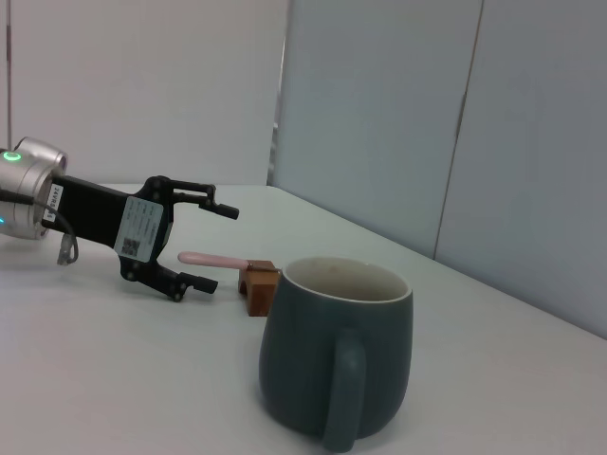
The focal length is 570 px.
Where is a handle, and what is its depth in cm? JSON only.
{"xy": [348, 369], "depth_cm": 29.0}
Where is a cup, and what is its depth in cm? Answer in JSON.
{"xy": [336, 354], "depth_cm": 29.9}
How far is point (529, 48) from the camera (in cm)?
61.1
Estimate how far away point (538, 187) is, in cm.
61.0
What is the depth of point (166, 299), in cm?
49.9
